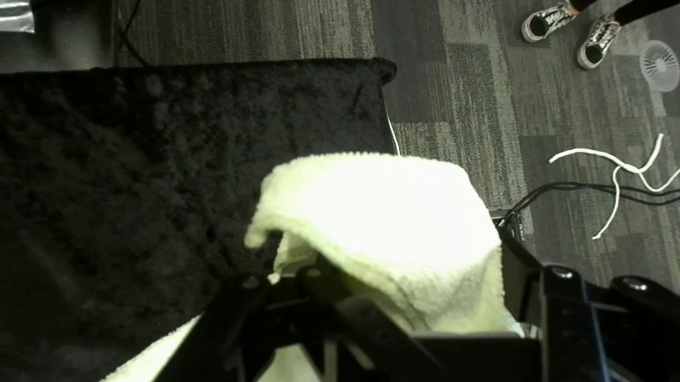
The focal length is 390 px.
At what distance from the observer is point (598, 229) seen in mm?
1393

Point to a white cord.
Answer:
[619,164]

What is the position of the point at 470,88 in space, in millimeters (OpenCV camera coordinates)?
(425, -344, 1288)

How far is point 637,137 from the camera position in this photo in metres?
1.49

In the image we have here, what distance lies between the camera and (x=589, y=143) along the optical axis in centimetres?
141.9

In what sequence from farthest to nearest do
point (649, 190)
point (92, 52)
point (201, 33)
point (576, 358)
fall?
point (649, 190) > point (201, 33) > point (92, 52) > point (576, 358)

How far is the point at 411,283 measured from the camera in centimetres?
13.5

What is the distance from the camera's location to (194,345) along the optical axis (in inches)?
3.52

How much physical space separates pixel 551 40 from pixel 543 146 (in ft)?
1.31

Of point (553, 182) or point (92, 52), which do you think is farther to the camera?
point (553, 182)

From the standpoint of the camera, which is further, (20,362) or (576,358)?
(20,362)

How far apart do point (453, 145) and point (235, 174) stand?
1138 millimetres

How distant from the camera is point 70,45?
25.7 centimetres

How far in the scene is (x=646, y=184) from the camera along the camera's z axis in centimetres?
148.3

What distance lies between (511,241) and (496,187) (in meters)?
1.22

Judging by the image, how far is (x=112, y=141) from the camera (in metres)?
0.18

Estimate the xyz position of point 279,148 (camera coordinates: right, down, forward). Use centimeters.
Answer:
(-3.3, -2.3, 20.4)

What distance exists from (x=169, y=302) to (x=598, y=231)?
1570 mm
